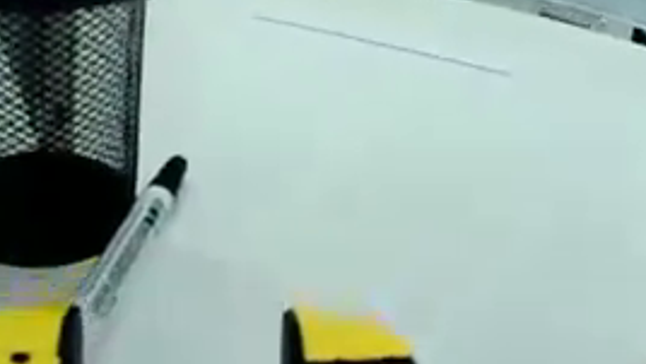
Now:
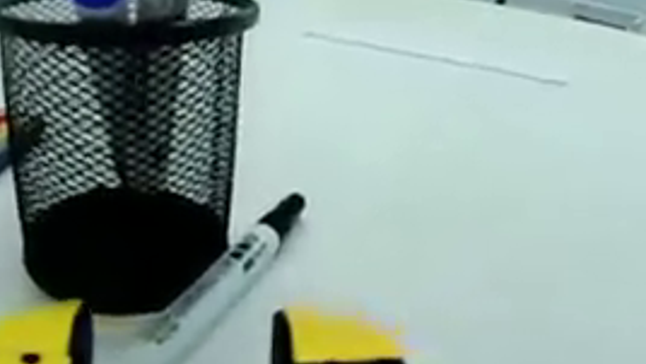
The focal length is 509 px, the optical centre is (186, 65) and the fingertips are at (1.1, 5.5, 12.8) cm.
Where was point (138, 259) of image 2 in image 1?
[50, 218]
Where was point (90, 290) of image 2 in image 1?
[8, 247]
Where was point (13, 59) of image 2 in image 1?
out of view
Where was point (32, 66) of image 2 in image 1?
out of view
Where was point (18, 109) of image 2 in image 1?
out of view
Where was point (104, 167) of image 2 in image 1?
[23, 131]
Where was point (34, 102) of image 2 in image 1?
out of view
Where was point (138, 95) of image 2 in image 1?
[45, 62]
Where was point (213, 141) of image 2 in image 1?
[121, 108]
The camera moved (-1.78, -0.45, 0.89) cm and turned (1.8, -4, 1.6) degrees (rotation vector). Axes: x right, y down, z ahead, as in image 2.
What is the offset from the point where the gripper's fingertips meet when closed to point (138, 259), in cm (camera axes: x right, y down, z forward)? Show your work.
In image 1: (50, 218)
Lens distortion: too large to triangulate
Depth ≈ 15.0 cm
Right of the camera ≈ -1.5 cm
Down from the camera ≈ 6.0 cm
From the fingertips = (right, down, depth) − fingertips = (-1.5, 6.0, 15.0) − (1.1, 5.5, 12.8) = (-2.6, 0.5, 2.2) cm
Between the fingers? no
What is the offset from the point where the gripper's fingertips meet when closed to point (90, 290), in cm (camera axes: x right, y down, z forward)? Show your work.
In image 1: (8, 247)
Lens distortion: too large to triangulate
Depth ≈ 15.1 cm
Right of the camera ≈ -3.1 cm
Down from the camera ≈ 7.3 cm
From the fingertips = (right, down, depth) − fingertips = (-3.1, 7.3, 15.1) − (1.1, 5.5, 12.8) = (-4.2, 1.8, 2.3) cm
Between the fingers? no
